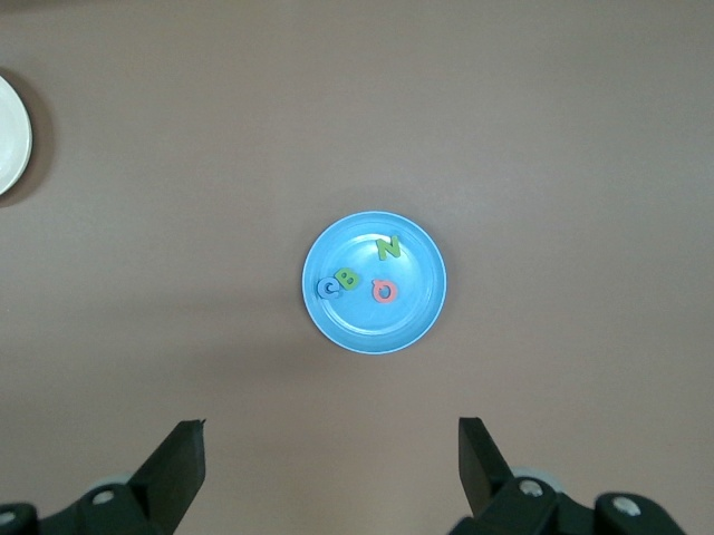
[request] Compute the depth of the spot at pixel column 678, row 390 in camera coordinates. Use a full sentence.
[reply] From the lens, the spot at pixel column 678, row 390 is about 62.6 cm away.
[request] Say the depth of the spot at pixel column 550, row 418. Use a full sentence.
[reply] The depth of the spot at pixel column 550, row 418 is 63.1 cm.
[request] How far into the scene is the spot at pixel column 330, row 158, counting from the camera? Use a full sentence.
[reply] The spot at pixel column 330, row 158 sits 60.2 cm from the camera.
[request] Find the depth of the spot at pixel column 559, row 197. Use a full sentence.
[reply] The image puts the spot at pixel column 559, row 197 at a depth of 60.3 cm.
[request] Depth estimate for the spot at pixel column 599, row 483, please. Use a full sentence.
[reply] The distance between the lens and the spot at pixel column 599, row 483 is 63.9 cm.
